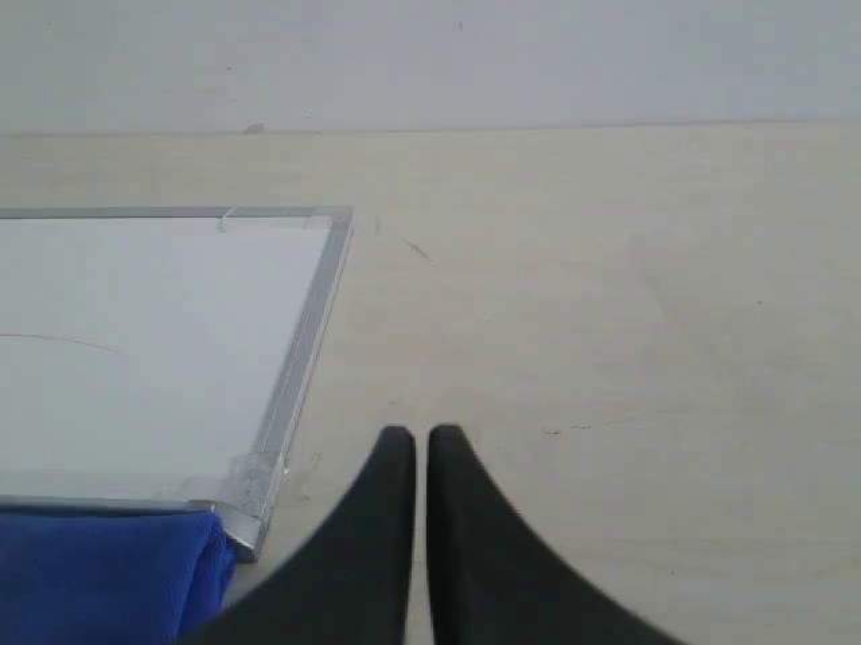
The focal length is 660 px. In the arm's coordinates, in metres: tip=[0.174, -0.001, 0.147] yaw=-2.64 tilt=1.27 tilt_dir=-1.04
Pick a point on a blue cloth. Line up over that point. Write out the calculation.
Blue cloth: at (101, 579)
Going straight down, the gripper lands: below the picture
Gap right in the picture ≈ -0.125 m
Gap up in the picture ≈ 0.055 m
Picture right, in the arm's axes = (cos(yaw), sin(yaw)) = (cos(-2.64), sin(-2.64)) = (-0.877, -0.481)
Picture up, in the arm's axes = (-sin(yaw), cos(yaw)) = (0.481, -0.877)
Move = gap right * picture right + gap up * picture up = -0.125 * (-0.877, -0.481) + 0.055 * (0.481, -0.877) = (0.136, 0.012) m
Target = tip + move = (0.174, -0.001) + (0.136, 0.012) = (0.310, 0.011) m
Length of the move = sqrt(0.136^2 + 0.012^2) = 0.137 m
Lined up before the move (within 0.02 m)? 0.137 >= 0.02, so no
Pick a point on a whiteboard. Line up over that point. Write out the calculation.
Whiteboard: at (135, 350)
Going straight down, the gripper lands: below the picture
Gap right in the picture ≈ -0.190 m
Gap up in the picture ≈ 0.233 m
Picture right, in the arm's axes = (cos(yaw), sin(yaw)) = (cos(-2.64), sin(-2.64)) = (-0.877, -0.481)
Picture up, in the arm's axes = (-sin(yaw), cos(yaw)) = (0.481, -0.877)
Move = gap right * picture right + gap up * picture up = -0.190 * (-0.877, -0.481) + 0.233 * (0.481, -0.877) = (0.279, -0.113) m
Target = tip + move = (0.174, -0.001) + (0.279, -0.113) = (0.453, -0.114) m
Length of the move = sqrt(0.279^2 + (-0.113)^2) = 0.301 m
Lined up before the move (within 0.02 m)? 0.301 >= 0.02, so no
